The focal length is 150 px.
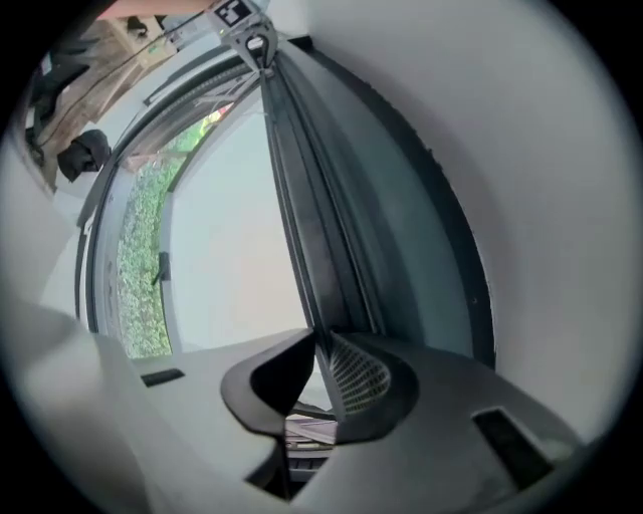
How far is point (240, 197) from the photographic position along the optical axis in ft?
1.040

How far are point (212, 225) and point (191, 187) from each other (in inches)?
11.73

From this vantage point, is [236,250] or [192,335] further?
[192,335]

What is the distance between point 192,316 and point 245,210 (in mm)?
401

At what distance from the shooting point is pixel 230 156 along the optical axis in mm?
358

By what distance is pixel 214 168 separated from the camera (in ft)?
1.279

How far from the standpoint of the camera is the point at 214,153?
0.407 meters

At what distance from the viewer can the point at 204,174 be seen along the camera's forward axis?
41.6 centimetres

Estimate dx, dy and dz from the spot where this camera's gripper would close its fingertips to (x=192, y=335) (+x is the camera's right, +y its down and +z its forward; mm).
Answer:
(-432, 227, 276)

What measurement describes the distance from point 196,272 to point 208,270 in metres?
0.081

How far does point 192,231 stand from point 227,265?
247 mm

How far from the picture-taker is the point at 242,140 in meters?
0.346

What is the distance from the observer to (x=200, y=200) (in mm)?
403

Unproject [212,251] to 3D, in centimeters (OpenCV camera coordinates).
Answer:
(-28.5, -0.4, 34.6)

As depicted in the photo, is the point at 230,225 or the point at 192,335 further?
the point at 192,335

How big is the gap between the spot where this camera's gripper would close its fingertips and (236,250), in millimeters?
276

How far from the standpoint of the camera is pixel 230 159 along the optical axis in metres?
0.356

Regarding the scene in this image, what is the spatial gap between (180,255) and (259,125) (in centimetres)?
51.2

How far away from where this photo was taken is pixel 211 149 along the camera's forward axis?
0.424 m

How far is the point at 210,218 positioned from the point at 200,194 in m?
0.145

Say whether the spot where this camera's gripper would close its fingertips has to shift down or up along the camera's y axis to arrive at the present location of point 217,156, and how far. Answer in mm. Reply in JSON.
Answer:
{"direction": "up", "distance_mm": 375}

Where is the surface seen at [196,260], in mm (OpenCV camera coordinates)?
(-379, 22, 382)

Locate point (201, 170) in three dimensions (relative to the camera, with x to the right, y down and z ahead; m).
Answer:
(-0.448, -0.309, 0.434)
